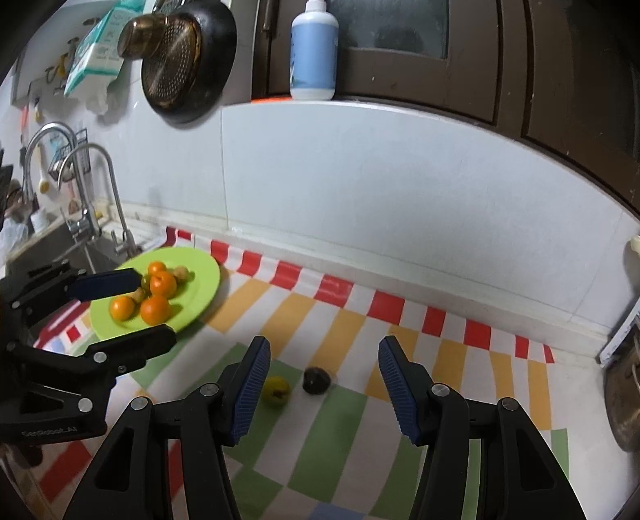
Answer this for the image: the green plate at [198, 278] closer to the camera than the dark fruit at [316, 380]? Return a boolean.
False
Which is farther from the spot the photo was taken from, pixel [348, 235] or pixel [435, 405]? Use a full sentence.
Seen from the camera, of pixel [348, 235] and pixel [435, 405] the further one is pixel [348, 235].
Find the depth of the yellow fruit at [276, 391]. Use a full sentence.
From the lens, the yellow fruit at [276, 391] is about 0.193 metres away.
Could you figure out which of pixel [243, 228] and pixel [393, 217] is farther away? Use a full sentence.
Between pixel [393, 217] and pixel [243, 228], the one that lies farther from the camera is pixel [243, 228].
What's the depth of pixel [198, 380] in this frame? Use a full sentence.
The estimated depth of pixel [198, 380] from the camera is 0.211 metres.
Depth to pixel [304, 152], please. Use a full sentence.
Pixel [304, 152] appears at a camera distance of 0.289 metres.
